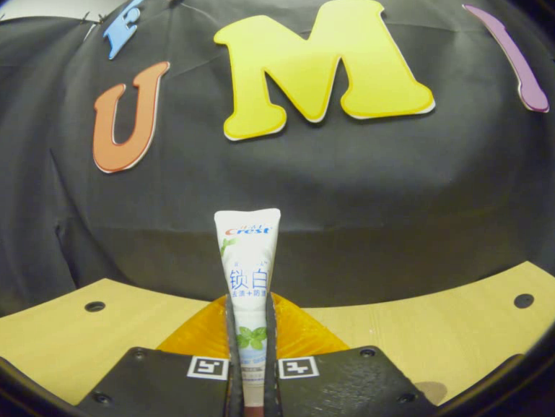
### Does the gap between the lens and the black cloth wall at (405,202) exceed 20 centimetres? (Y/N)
Y

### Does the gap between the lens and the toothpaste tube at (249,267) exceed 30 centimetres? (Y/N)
N

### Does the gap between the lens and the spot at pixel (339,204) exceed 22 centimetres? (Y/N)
Y

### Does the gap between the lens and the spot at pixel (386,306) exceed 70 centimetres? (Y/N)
N

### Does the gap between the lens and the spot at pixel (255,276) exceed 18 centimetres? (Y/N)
N

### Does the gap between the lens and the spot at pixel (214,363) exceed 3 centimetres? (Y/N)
Y

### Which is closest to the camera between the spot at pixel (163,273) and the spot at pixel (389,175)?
The spot at pixel (389,175)

